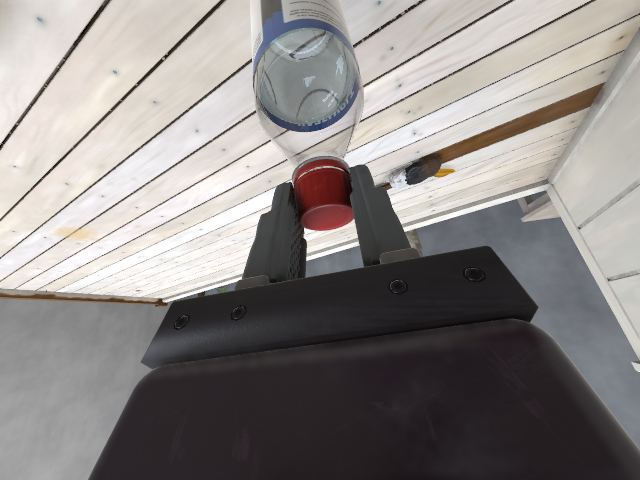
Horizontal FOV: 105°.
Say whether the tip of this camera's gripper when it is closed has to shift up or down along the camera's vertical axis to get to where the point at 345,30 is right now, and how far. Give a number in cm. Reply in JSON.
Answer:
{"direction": "up", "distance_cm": 11.2}

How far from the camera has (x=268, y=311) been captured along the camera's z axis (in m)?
0.065

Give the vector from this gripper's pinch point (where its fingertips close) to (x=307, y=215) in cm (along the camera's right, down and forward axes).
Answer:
(-1.0, 1.5, -2.0)

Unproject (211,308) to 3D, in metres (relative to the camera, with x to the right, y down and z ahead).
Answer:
(-0.032, 0.020, 0.071)

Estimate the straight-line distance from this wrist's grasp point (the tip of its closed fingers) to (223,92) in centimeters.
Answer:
29.9

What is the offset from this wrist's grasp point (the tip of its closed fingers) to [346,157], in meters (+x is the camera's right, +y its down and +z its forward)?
(0.052, -0.143, 0.355)

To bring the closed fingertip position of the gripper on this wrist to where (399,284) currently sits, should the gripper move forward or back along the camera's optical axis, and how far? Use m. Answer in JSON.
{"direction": "back", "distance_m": 0.090}

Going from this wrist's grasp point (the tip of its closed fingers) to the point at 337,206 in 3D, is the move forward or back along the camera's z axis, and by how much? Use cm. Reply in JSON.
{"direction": "back", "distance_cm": 2.5}

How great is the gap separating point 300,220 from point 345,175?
35mm

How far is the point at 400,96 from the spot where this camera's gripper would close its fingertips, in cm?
33.4

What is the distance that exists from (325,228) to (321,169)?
0.119 ft

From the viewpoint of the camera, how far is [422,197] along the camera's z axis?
711mm

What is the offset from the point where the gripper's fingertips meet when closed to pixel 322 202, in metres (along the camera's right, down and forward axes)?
(-0.002, 0.009, -0.028)

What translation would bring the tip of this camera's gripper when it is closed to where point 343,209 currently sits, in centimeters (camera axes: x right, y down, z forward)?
(0.9, 1.2, -2.1)

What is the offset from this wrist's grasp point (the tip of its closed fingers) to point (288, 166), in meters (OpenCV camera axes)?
(-0.069, -0.125, 0.358)

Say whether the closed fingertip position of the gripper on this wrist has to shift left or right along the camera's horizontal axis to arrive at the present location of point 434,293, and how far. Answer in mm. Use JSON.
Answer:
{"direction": "right", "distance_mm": 24}

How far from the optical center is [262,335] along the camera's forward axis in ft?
0.197

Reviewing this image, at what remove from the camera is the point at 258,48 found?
0.157m

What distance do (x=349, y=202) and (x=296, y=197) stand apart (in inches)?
1.20

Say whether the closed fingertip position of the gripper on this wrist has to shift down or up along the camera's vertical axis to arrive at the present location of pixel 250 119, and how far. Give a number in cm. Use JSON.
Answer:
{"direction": "up", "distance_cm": 16.5}
